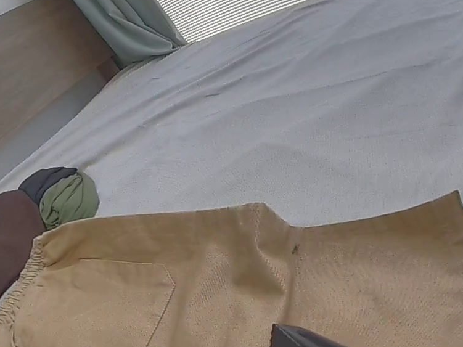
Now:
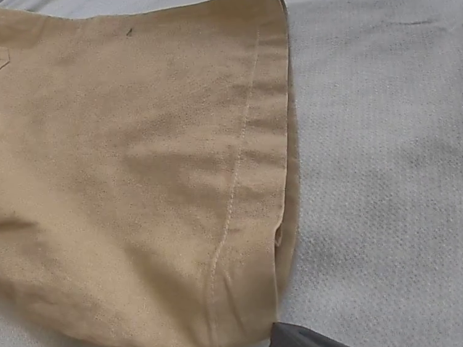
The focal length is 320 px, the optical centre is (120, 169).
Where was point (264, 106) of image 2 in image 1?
out of view
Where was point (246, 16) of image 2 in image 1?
[330, 241]
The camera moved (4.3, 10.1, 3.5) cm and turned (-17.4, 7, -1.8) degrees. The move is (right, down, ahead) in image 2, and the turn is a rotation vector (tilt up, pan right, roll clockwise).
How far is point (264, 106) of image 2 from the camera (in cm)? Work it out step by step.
Match in image 1: out of view, so can't triangulate
Estimated depth ≈ 15.8 cm
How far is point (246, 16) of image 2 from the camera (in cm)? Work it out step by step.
Match in image 1: (330, 241)
Lens distortion: too large to triangulate
Estimated depth ≈ 21.0 cm
